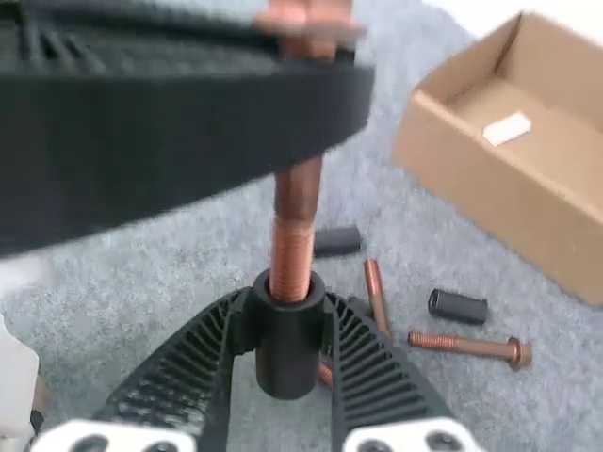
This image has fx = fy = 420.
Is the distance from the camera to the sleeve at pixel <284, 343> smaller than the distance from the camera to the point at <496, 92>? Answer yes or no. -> Yes.
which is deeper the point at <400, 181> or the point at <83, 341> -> point at <400, 181>
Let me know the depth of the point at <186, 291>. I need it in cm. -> 27.4
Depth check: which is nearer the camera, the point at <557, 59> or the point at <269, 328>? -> point at <269, 328>
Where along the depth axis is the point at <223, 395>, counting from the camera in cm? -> 9.2
